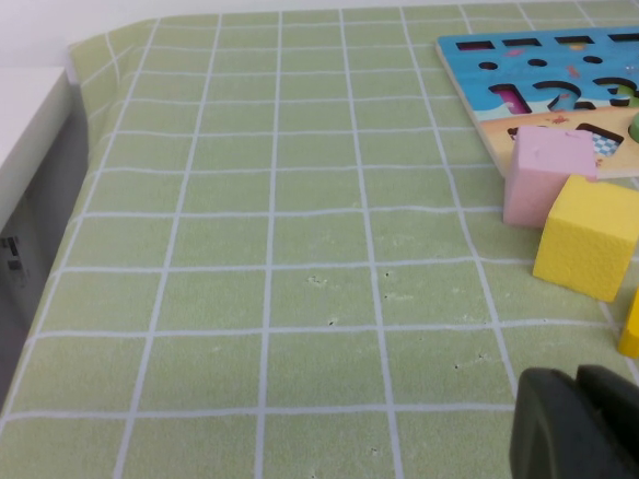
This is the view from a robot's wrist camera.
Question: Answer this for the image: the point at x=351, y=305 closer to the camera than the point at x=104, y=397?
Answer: no

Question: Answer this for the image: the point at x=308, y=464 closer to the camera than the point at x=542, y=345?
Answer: yes

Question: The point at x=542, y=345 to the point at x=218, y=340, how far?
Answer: I get 14.9 cm.

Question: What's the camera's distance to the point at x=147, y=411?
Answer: I'd say 27.6 cm.

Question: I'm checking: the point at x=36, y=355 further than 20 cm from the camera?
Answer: yes

